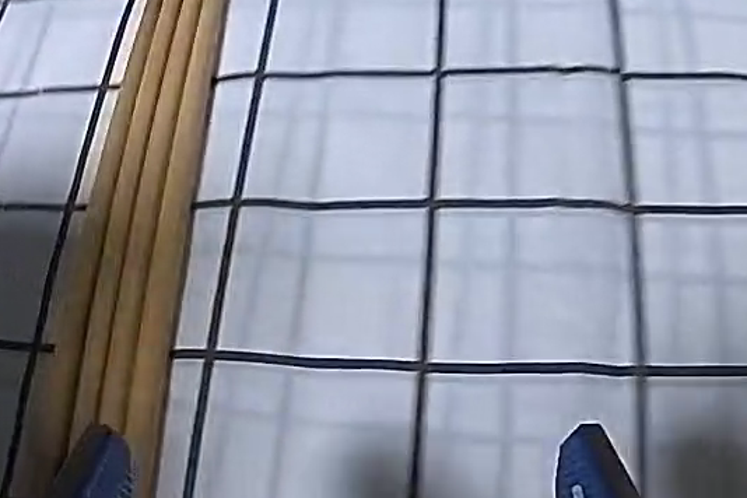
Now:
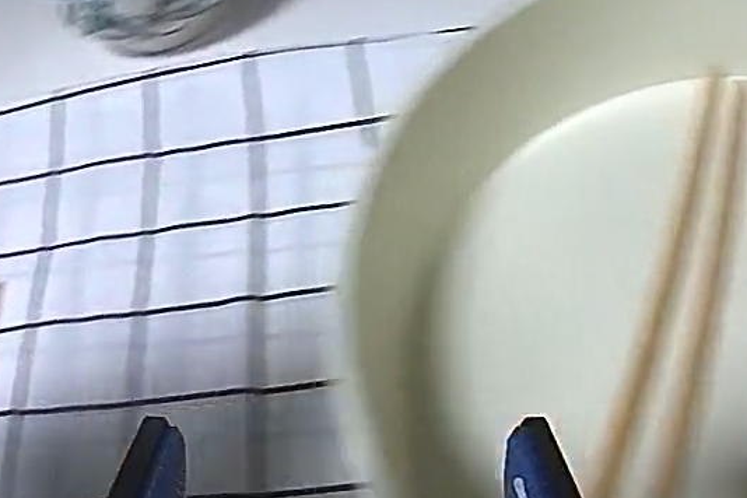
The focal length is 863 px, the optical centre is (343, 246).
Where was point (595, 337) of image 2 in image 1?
out of view
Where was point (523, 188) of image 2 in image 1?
out of view
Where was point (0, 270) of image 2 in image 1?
out of view
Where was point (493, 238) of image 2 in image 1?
out of view
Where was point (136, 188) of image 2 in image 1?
out of view
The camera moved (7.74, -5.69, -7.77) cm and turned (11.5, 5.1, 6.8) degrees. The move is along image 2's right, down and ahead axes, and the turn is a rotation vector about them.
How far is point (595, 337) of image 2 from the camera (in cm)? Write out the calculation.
Same point in image 1: out of view, so can't triangulate
Depth by eye: about 26.0 cm
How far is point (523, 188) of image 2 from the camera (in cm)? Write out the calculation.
Same point in image 1: out of view, so can't triangulate
Depth by eye: about 29.9 cm
